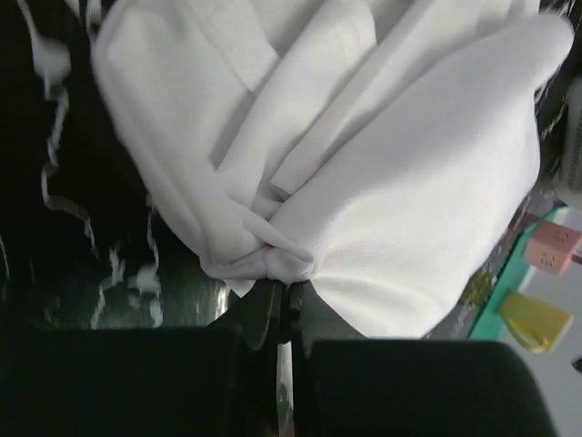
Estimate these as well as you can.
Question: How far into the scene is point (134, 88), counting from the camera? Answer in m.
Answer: About 0.09m.

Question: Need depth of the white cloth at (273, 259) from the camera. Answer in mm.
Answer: 119mm.

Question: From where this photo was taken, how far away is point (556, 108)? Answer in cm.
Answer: It's 34cm away.

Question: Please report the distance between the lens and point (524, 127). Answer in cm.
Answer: The depth is 20cm.

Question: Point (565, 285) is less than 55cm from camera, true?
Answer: no

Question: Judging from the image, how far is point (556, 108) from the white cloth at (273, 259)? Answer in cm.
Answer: ~36cm

